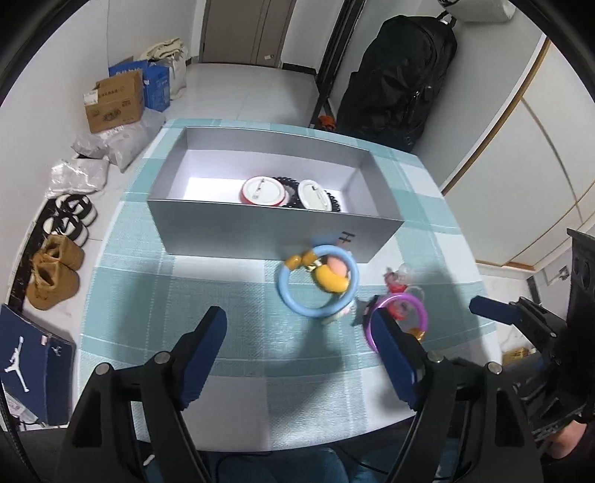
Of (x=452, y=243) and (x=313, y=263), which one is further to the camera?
(x=452, y=243)

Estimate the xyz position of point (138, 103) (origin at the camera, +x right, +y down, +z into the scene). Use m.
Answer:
(-0.688, -0.653, 0.652)

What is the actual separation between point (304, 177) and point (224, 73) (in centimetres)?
203.8

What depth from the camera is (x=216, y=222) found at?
13.9 centimetres

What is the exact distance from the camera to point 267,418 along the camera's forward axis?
122 mm

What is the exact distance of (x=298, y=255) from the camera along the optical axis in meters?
0.183

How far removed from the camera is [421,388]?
0.061m

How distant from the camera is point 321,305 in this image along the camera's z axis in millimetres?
176

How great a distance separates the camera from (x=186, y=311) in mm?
147

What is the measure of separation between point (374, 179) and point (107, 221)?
825mm

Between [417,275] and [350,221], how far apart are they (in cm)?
11.9

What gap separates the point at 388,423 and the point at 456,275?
192 millimetres

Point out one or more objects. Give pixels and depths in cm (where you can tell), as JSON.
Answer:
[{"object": "blue ring bracelet", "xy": [316, 282]}, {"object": "black bag", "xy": [398, 74], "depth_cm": 33.0}, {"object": "table", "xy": [122, 260], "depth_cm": 15.0}, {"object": "grey box", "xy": [260, 230], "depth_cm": 15.2}, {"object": "purple ring bracelet", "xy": [398, 319]}]

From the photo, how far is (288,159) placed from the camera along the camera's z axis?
21.1cm

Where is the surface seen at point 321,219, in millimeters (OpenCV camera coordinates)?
(16, -22, 148)

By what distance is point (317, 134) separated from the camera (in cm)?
32.3

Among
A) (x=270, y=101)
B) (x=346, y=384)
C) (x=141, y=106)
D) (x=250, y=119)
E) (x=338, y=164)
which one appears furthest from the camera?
(x=270, y=101)

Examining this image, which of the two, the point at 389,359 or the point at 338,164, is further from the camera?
the point at 338,164
